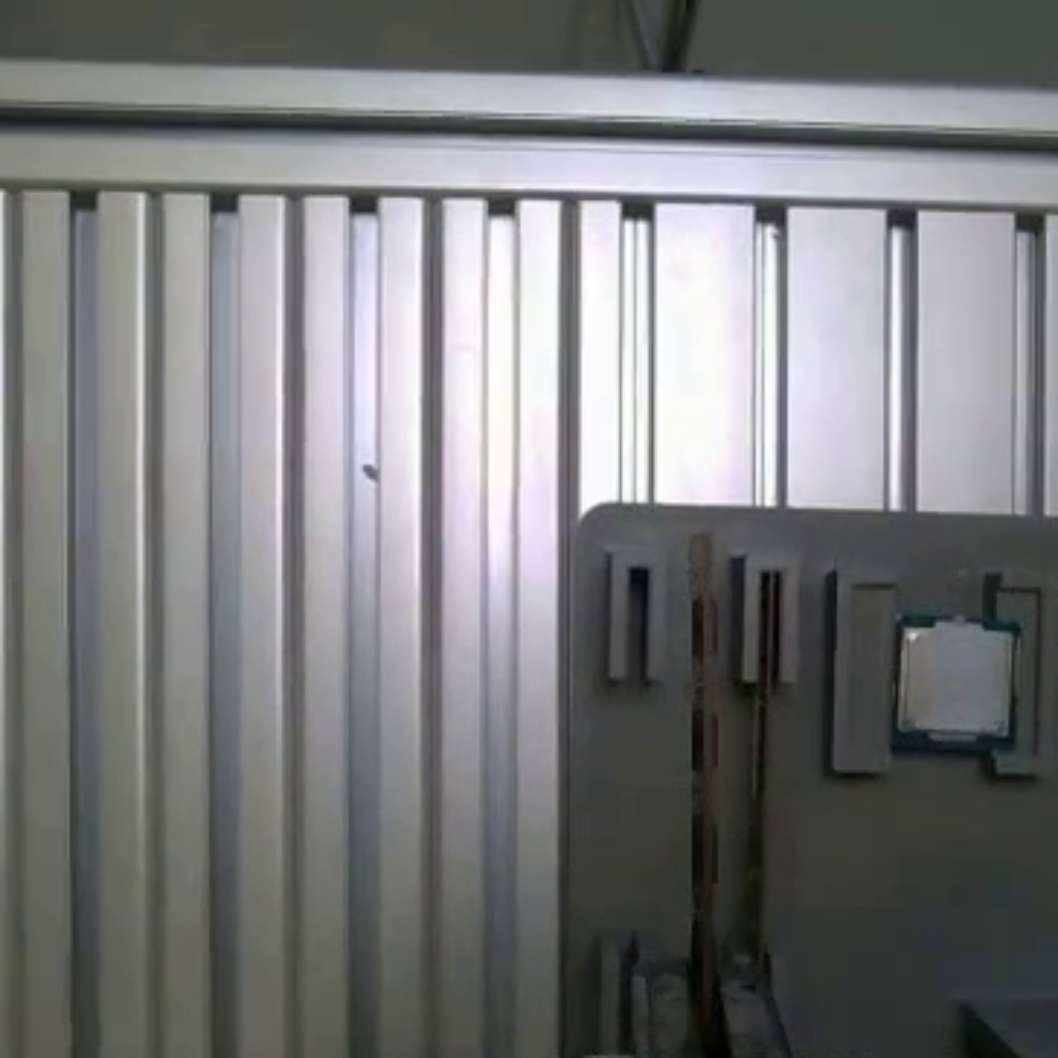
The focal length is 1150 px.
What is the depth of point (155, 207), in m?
0.328
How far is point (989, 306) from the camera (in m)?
0.340
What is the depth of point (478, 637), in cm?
33.4
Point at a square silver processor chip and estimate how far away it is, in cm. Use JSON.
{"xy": [954, 699], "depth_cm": 32.2}
